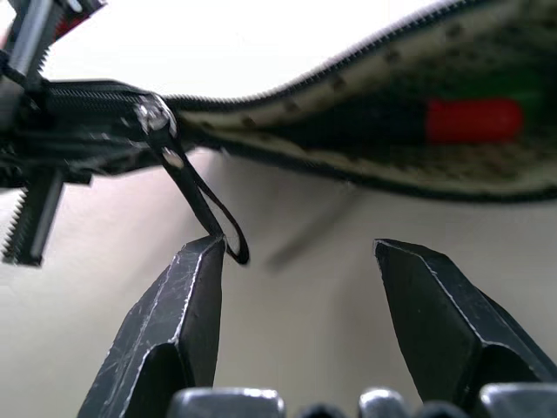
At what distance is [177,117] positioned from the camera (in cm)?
12.9

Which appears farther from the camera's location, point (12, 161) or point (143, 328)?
point (12, 161)

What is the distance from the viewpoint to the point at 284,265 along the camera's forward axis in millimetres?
142

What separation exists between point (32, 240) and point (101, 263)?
0.059 m

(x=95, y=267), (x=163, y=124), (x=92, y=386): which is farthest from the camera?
(x=95, y=267)

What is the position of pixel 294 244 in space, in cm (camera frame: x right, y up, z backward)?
(0.9, -1.5, -14.6)

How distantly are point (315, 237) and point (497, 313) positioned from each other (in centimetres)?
8.5

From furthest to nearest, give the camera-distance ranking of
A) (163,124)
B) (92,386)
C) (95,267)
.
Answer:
1. (95,267)
2. (163,124)
3. (92,386)

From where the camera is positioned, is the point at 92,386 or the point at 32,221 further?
the point at 32,221

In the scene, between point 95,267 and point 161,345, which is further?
point 95,267

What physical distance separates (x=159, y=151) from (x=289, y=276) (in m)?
0.068

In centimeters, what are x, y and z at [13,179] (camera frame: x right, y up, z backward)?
(-11.4, 1.2, -14.8)

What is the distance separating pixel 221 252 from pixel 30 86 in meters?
0.104

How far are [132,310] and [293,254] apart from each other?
86 mm

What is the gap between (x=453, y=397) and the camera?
0.063 meters

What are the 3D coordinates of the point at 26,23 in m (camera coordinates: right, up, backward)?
(-0.093, 0.069, -0.128)

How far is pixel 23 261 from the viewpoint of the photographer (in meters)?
0.139

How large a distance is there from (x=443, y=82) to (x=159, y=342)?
5.32 inches

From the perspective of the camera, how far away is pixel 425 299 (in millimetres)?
73

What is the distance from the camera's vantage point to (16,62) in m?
0.123

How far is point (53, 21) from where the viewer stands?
0.446 feet

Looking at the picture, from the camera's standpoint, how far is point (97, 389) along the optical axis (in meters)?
0.054

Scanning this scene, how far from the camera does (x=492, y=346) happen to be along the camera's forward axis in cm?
5.8
